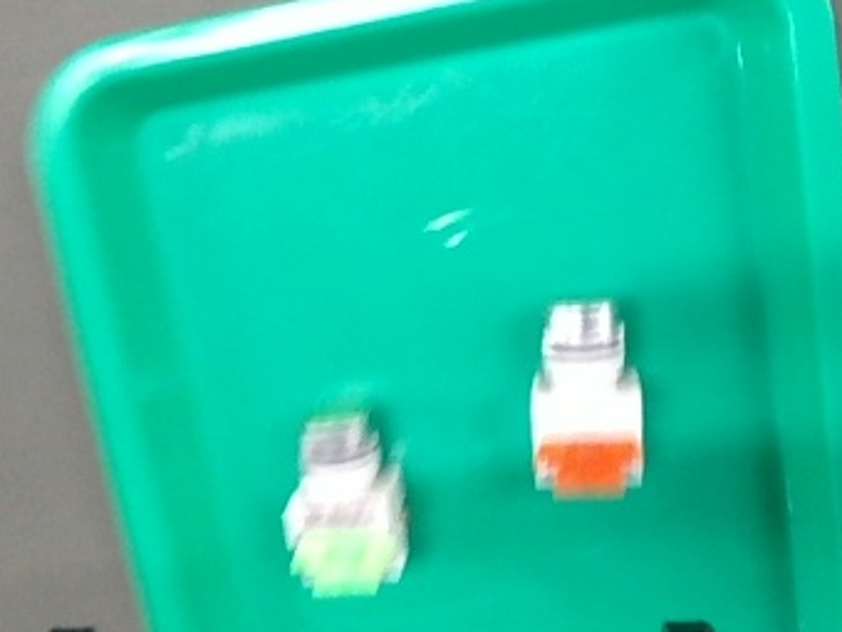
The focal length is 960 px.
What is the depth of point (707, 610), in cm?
36.2
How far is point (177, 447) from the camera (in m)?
0.363
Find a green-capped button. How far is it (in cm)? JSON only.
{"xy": [342, 516], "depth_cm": 34.2}
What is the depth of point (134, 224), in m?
0.350
